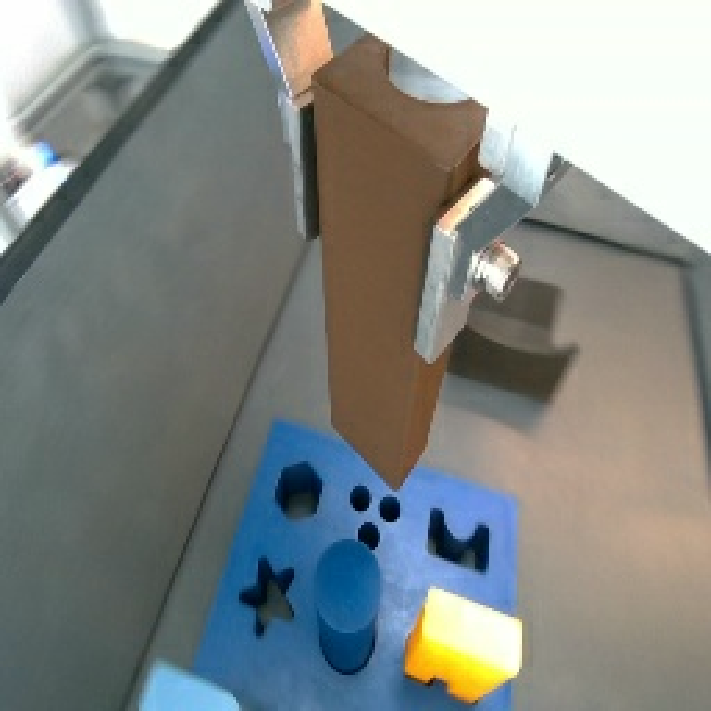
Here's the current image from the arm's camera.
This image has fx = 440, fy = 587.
Q1. What distance separates the point at [112, 642] from the camera?
a) 34.8cm b) 60.7cm
A1. a

Q2. So is the point at [437, 262] further from the camera than 6cm, would you say?
a) No b) Yes
A2. b

Q3. Depth ordering question: the point at [395, 440] in front of the point at [81, 209] relative to the camera?
a) No b) Yes
A3. b

